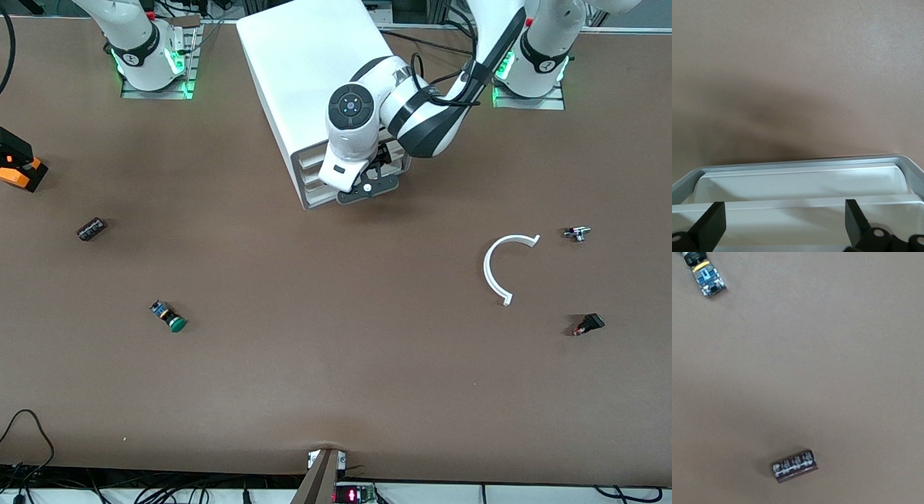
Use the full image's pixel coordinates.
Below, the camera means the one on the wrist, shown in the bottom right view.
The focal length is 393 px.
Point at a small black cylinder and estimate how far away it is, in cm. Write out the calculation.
Location: (795, 466)
Edges: (774, 474), (814, 458)
Size in pixels = √((814 - 774)² + (474 - 458)²) = 43 px
Actual size ≈ 6.2 cm
Distance from the camera = focal length × actual size / size in pixels = 393 × 6.2 / 43 = 56.7 cm
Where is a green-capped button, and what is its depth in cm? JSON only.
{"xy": [700, 263], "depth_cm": 51.0}
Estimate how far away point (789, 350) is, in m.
0.55
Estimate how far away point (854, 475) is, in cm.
58.0
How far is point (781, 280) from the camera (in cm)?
53.9
